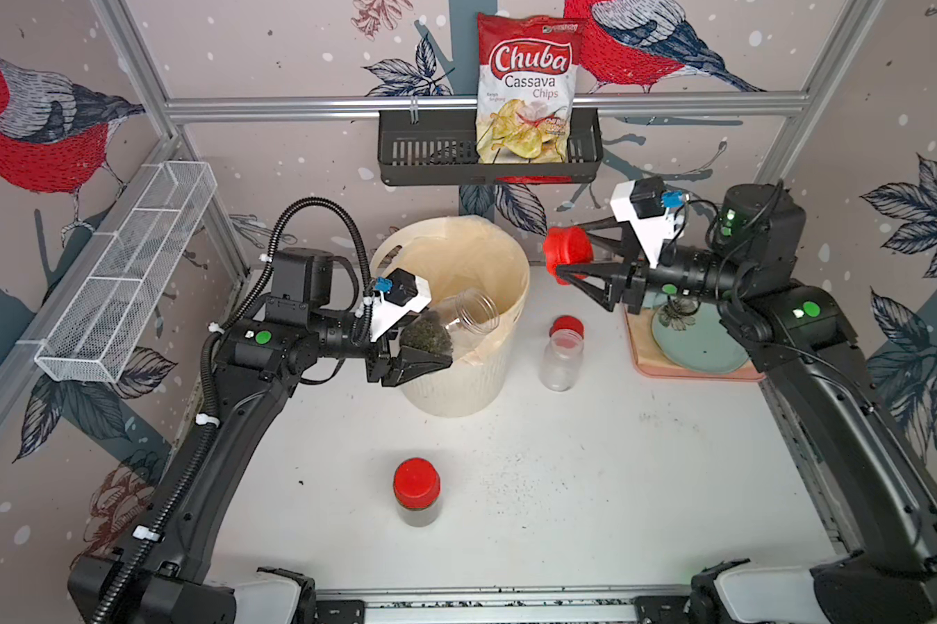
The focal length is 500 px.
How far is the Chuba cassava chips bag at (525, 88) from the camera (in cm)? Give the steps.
Physical size ≈ 17.1 cm
Edges: (476, 88), (574, 88)
Size in the image = 574 − 476 = 98 px
Distance from the camera = focal length × physical size ÷ size in the image = 500 × 17.1 ÷ 98 = 87.2 cm
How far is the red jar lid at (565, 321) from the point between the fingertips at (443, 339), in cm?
52.9
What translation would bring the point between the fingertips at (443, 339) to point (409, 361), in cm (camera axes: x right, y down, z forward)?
-3.8, 2.3, -7.2
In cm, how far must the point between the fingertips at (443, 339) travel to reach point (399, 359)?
9.2
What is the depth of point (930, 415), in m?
0.739
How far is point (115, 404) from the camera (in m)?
0.841
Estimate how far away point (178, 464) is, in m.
0.436
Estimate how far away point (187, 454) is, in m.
0.438
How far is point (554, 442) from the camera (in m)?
0.948
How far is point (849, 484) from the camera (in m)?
0.432
